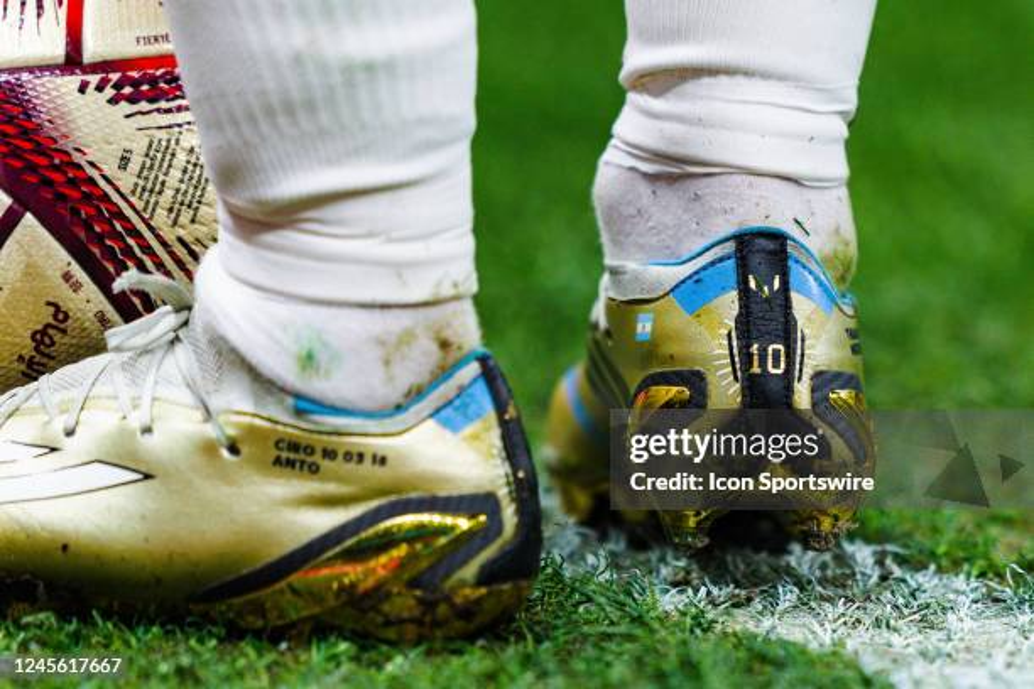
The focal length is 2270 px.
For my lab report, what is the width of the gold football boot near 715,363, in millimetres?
I'd put it at 106 millimetres.
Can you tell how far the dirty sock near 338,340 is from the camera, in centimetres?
Approximately 68.5 centimetres.
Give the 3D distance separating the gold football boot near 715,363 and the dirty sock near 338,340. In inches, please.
Looks like 5.4 inches.
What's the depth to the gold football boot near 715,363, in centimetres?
75.3 centimetres, roughly.
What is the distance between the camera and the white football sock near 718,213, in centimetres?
The depth is 77.5 centimetres.
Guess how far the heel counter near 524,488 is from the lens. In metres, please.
Around 0.698 metres.
